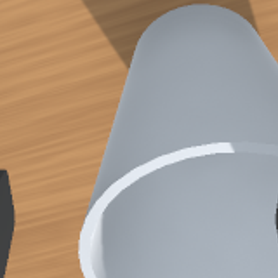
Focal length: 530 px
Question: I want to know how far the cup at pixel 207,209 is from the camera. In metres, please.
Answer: 0.201

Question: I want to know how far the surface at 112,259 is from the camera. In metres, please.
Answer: 0.164

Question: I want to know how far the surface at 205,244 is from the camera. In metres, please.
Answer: 0.191

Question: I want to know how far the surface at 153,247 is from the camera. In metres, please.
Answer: 0.183

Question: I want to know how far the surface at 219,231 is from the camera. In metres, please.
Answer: 0.194

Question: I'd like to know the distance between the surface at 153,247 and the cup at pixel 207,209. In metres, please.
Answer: 0.029

